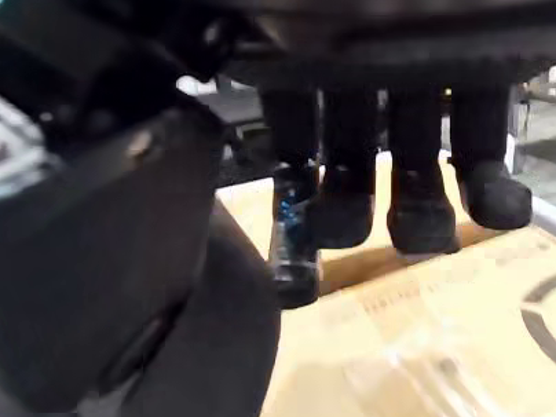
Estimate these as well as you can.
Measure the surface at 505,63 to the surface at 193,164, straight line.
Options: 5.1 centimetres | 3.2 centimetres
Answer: 5.1 centimetres
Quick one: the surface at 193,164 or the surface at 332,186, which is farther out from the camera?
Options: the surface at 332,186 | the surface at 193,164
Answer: the surface at 332,186
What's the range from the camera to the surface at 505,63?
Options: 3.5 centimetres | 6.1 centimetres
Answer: 6.1 centimetres
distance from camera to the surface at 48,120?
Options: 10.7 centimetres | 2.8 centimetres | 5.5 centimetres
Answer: 5.5 centimetres
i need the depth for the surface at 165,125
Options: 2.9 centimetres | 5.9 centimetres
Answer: 5.9 centimetres
